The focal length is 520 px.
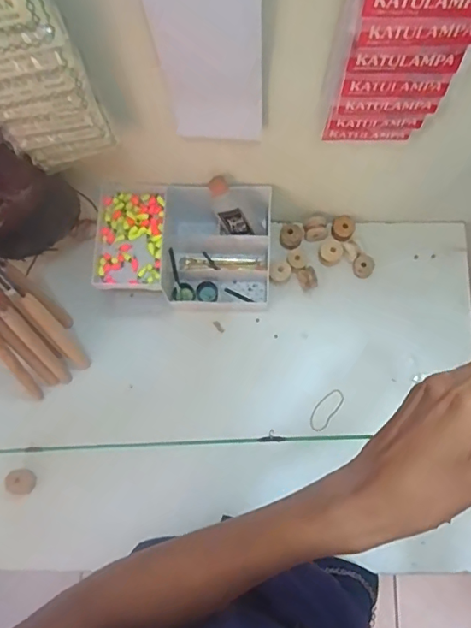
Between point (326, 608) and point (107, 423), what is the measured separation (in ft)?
1.278

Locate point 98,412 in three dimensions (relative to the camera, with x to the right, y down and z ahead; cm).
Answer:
(-19.1, 14.0, 73.3)

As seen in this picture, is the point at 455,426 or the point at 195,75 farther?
the point at 195,75

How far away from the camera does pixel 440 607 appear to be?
50.19 inches

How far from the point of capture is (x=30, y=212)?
0.623m

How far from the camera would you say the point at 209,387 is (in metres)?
0.741

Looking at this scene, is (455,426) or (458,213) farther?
(458,213)

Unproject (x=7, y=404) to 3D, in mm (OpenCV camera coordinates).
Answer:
(-316, 127, 730)

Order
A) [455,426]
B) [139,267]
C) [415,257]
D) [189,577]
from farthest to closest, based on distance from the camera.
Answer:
[415,257]
[139,267]
[189,577]
[455,426]

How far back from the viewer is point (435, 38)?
1.432 ft

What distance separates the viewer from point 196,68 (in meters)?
0.504

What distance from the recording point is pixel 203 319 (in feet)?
2.486

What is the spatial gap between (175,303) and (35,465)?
11.44 inches

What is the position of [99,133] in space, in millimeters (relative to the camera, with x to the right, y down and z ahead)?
(-135, -180, 541)

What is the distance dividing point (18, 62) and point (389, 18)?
0.293 m

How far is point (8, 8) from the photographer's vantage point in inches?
15.62

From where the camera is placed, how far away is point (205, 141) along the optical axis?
0.628 meters

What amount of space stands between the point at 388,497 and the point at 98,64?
463 mm

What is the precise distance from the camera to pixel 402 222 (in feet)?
2.608

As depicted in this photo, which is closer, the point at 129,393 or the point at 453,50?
the point at 453,50

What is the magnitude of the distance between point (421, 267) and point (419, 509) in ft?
1.775

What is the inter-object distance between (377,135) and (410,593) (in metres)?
1.223

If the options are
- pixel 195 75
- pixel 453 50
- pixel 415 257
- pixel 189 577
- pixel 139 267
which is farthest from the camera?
pixel 415 257
